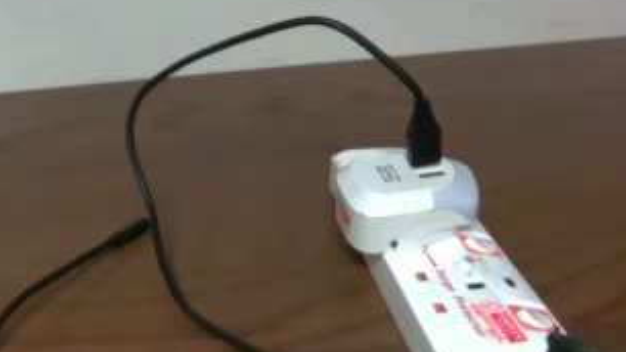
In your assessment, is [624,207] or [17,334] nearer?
[17,334]

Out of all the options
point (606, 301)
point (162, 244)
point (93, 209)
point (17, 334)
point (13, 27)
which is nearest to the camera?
point (17, 334)

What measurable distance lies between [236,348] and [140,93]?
12.26 inches

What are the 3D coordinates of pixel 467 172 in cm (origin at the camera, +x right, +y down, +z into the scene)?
(8.0, -0.2, 38.0)

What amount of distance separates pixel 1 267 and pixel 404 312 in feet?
0.759

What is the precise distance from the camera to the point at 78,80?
0.591 metres

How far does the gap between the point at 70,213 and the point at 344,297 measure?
188 mm

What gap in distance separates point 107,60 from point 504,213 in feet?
1.189

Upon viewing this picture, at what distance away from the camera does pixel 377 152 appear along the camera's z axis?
0.405 meters

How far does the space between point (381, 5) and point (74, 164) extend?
31.8cm

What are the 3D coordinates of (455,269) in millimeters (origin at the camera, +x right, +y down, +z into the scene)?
(67, 45, 344)

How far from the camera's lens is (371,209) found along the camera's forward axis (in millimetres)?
351

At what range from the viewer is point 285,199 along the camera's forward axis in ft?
1.447

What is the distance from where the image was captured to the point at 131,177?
461mm

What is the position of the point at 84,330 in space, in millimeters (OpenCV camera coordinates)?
(-119, 81, 332)

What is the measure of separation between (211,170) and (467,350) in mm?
233

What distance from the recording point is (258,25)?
606mm

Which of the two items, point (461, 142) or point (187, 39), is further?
point (187, 39)

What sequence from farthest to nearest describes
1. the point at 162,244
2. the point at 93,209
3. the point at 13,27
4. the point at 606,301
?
the point at 13,27 → the point at 93,209 → the point at 162,244 → the point at 606,301

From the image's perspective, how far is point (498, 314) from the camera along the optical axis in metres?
0.320

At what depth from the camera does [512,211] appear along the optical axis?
17.20 inches

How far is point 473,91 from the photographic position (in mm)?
586

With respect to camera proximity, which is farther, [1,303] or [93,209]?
[93,209]
